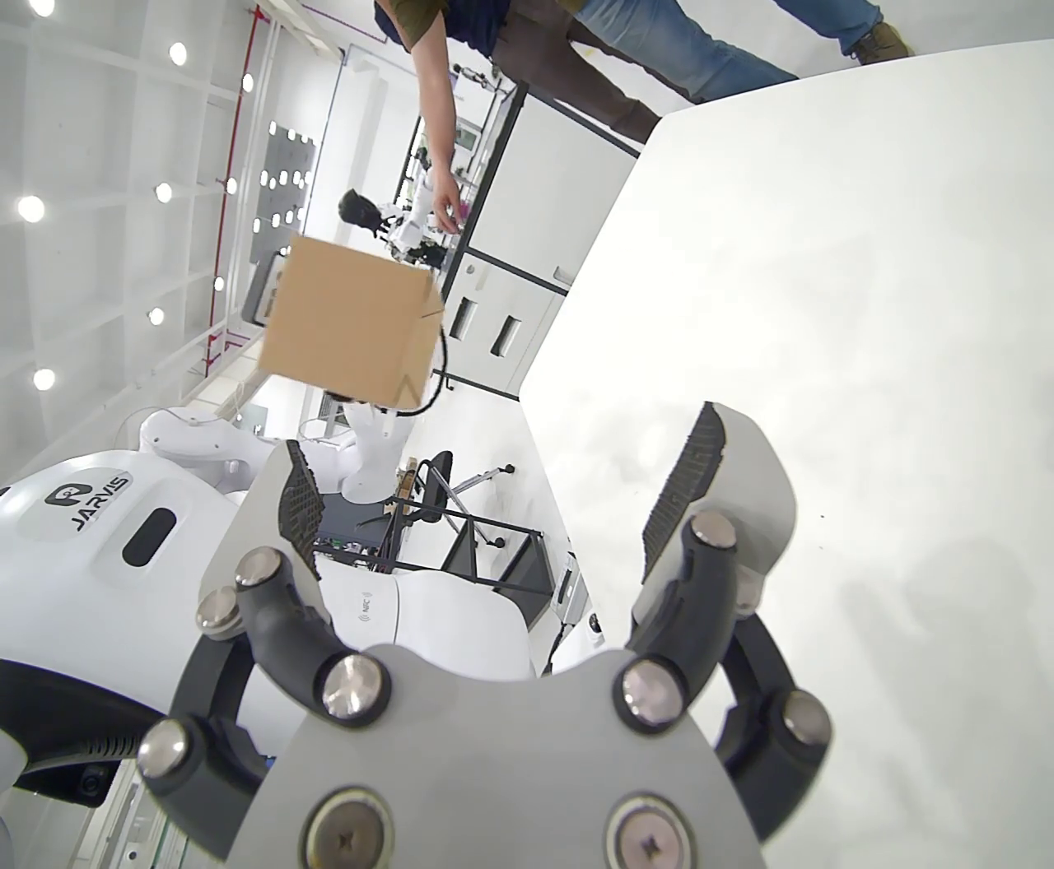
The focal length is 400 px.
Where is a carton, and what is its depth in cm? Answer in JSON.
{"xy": [352, 325], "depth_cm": 22.0}
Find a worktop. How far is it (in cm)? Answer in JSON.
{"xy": [824, 289], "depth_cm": 31.5}
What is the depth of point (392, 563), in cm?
149.1
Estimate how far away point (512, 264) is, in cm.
102.6
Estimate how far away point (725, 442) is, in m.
0.087
